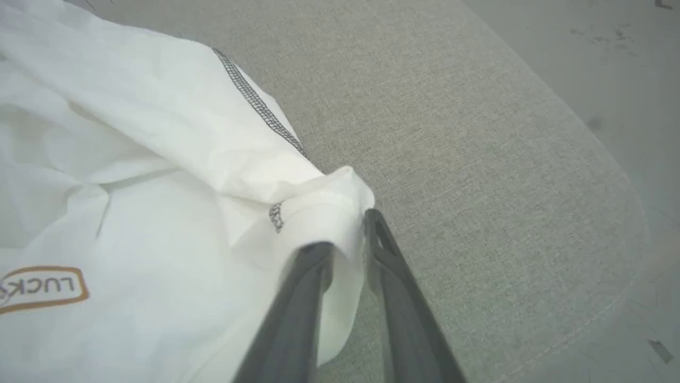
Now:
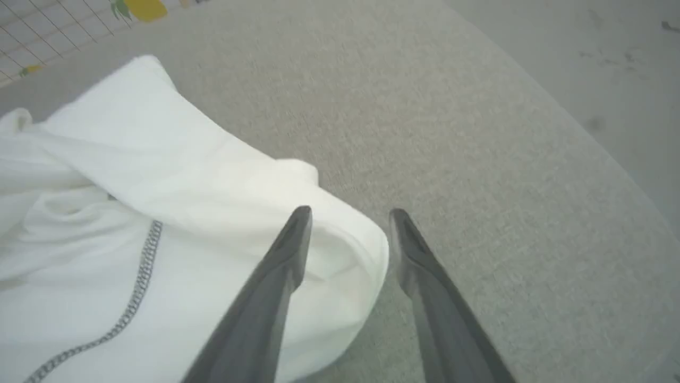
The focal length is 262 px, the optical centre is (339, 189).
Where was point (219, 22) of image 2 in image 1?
out of view
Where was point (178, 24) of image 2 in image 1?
out of view
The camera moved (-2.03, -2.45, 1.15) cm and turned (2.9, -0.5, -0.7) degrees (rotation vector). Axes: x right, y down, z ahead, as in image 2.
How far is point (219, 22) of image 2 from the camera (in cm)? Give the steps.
In image 1: out of view, so can't triangulate
Estimated depth ~ 27.3 cm
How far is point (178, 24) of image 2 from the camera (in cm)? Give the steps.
In image 1: out of view, so can't triangulate
Estimated depth ~ 28.4 cm
